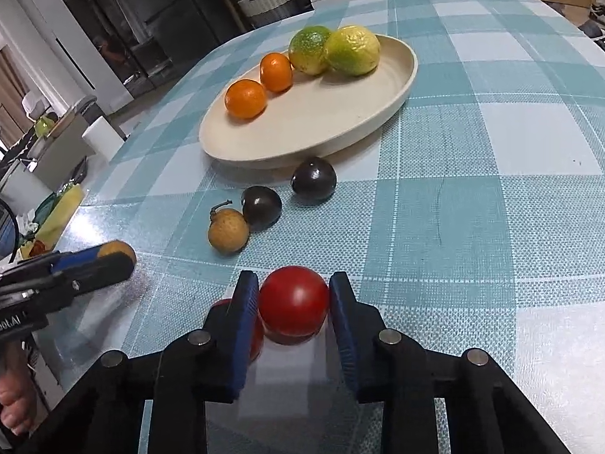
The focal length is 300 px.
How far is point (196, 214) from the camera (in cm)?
23.2
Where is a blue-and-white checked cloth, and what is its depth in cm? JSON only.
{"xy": [499, 218], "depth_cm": 12.7}
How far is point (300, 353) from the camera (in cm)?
12.9
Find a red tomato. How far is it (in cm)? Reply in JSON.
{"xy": [293, 301], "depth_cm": 11.4}
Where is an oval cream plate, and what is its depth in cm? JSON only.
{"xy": [327, 112], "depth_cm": 24.1}
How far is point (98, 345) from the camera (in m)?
0.18
